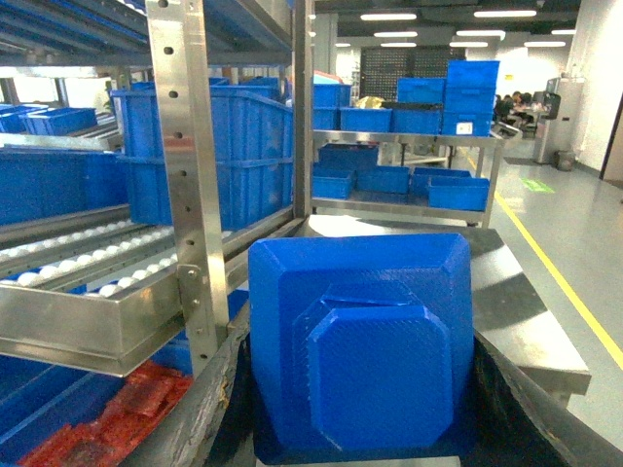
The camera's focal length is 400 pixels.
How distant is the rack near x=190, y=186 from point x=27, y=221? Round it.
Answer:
59 centimetres.
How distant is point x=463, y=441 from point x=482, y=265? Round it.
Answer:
90 centimetres.
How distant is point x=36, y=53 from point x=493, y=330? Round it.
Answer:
166 centimetres.
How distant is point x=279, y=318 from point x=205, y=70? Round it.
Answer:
53 centimetres.
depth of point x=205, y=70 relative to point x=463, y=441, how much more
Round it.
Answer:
45 centimetres.
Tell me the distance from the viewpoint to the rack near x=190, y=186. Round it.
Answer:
55 centimetres.
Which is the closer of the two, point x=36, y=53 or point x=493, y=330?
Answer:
Point x=493, y=330.
